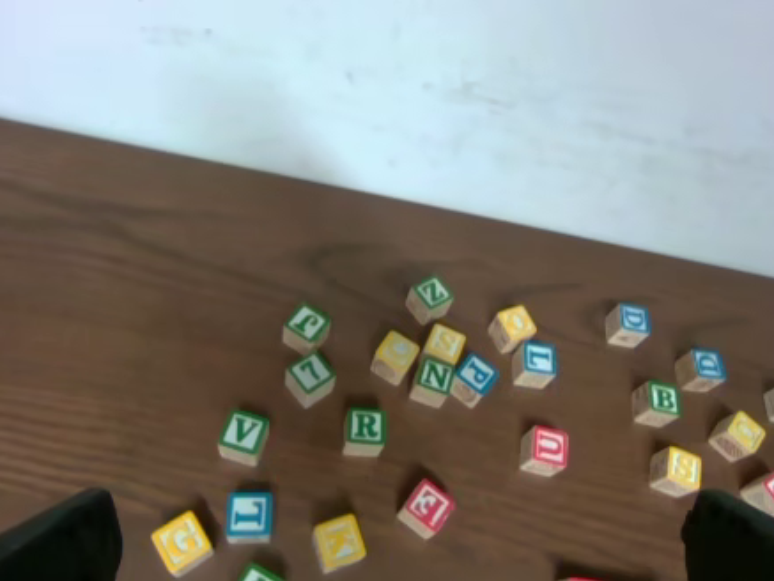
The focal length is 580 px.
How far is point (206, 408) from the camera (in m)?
0.467
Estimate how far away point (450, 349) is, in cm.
50.3
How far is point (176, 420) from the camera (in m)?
0.457
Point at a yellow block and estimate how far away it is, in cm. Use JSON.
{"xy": [340, 546], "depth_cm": 40.6}
